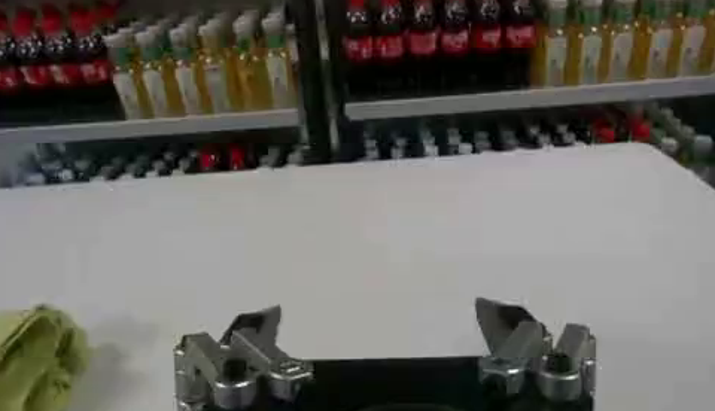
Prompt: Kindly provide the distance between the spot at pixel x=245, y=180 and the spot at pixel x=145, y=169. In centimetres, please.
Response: It comes to 79.5 cm.

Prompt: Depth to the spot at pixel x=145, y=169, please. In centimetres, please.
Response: The camera is 132.7 cm from the spot at pixel x=145, y=169.

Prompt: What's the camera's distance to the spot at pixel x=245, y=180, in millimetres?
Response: Maybe 654 mm.

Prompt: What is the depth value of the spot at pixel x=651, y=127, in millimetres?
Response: 1184 mm from the camera.

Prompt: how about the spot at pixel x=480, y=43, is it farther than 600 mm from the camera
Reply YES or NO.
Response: YES

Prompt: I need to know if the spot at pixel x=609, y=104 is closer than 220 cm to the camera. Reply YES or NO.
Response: YES

